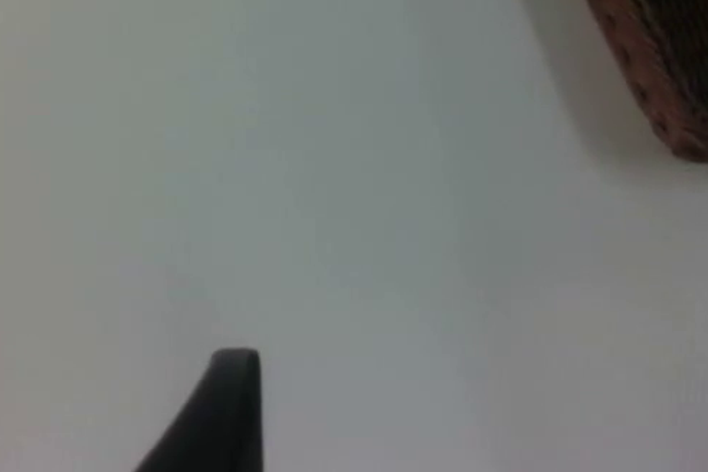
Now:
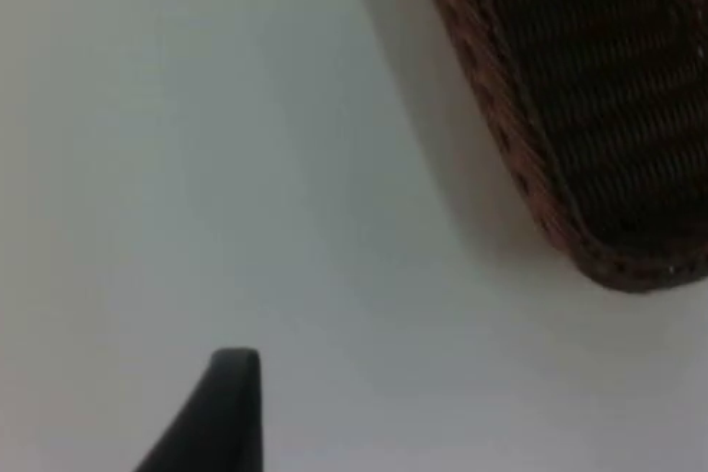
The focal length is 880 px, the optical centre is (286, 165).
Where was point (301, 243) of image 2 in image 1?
[435, 129]
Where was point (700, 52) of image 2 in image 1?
out of view
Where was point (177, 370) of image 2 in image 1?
[322, 213]
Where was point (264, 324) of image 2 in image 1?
[399, 187]
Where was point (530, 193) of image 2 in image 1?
[648, 92]
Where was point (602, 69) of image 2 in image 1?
out of view
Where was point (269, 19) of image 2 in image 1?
out of view
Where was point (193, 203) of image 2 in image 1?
[343, 91]
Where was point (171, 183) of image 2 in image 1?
[325, 75]
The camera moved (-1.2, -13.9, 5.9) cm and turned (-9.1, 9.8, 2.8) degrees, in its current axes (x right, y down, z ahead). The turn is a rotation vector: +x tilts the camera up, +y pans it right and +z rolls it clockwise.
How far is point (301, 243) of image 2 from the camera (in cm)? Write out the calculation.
In image 1: (435, 129)
Lens distortion: small
Corrected for the turn = (435, 129) rotated by (9.1, -9.8, -2.8) degrees = (279, -16)
Shift in y = -16 - 243 = -259 px
Pixels from centre = -16 - 165 = -181 px
Depth = (focal length × move down - pixels from centre × move ahead) / shift = (880 × (-13.9) - (-181) × 5.9) / (-259) = (-12232 - (-1067.9)) / (-259) = -11164.1 / (-259) = 43.1 cm
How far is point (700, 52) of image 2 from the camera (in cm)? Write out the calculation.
In image 1: out of view, so can't triangulate
Depth ≈ 50.5 cm
